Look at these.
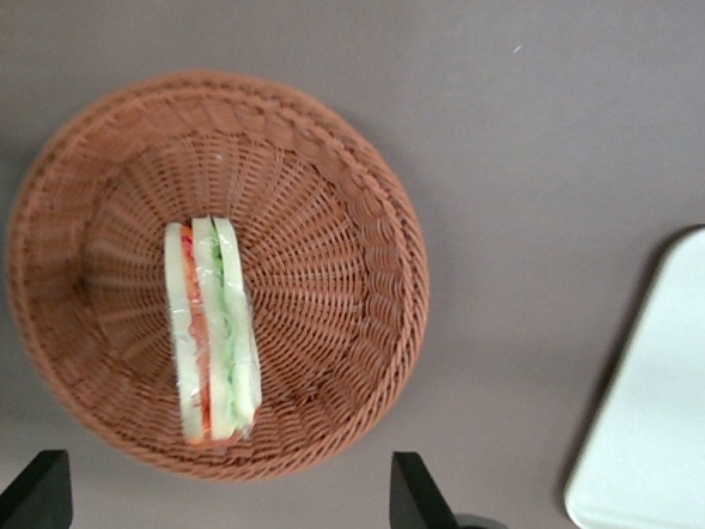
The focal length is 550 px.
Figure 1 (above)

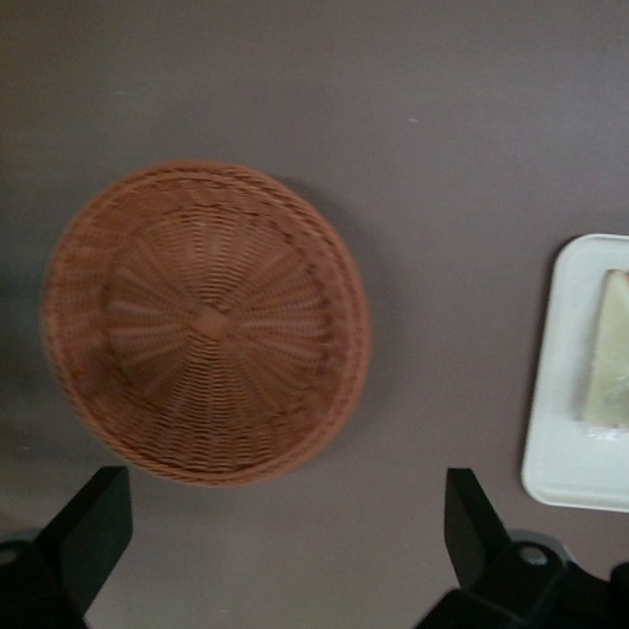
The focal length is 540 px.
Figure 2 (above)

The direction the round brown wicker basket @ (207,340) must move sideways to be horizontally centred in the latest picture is right.
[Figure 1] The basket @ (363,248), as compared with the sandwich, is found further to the right in the image.
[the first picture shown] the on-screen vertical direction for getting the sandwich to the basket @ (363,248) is up
